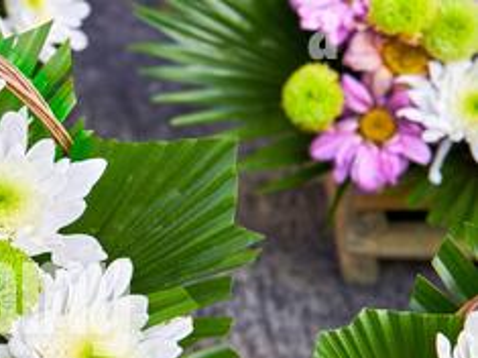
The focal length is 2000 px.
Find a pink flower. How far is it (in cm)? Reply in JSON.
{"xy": [373, 139], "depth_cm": 135.1}
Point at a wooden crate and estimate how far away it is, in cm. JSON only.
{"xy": [379, 232], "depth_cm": 145.5}
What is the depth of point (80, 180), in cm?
97.2
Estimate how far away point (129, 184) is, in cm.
101.9
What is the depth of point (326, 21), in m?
1.315
